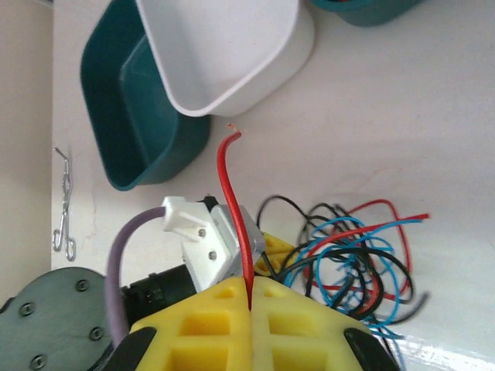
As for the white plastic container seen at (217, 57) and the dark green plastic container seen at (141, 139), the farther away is the dark green plastic container.
